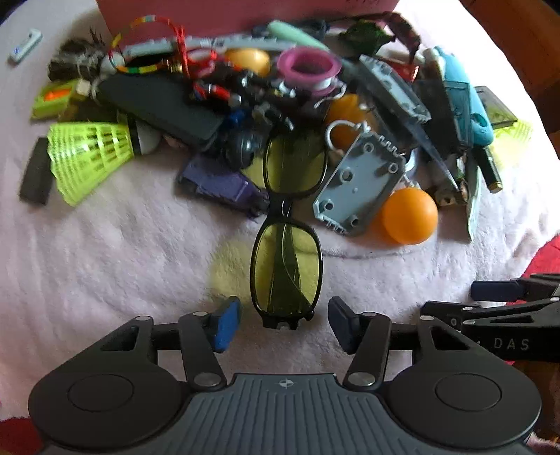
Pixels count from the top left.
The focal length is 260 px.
Give me the range from the camera to the pink fleece blanket located at (122, 252). In m, please. Answer: Maybe 0.158 metres.
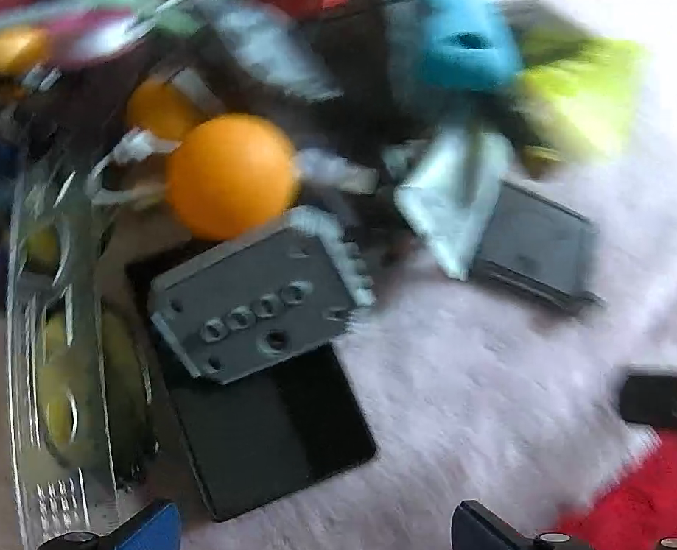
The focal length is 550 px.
Give me the range from the camera to the orange ball located at (231, 176). In m, please. Answer: Maybe 0.163 metres.
